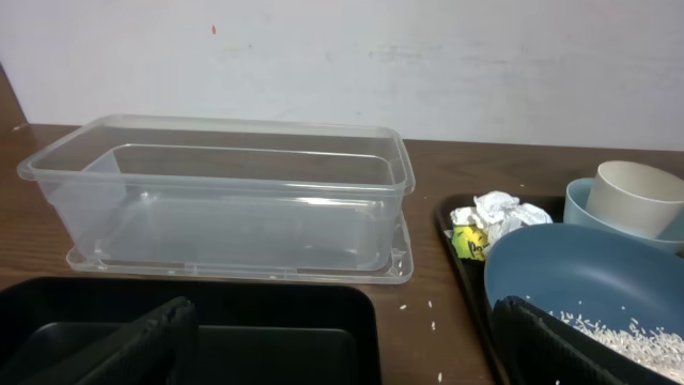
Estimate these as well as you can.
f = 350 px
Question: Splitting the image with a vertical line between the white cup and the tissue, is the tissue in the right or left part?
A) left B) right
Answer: A

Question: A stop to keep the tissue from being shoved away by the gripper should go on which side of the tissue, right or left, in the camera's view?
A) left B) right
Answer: B

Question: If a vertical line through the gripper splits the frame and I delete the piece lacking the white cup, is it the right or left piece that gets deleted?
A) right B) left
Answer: B

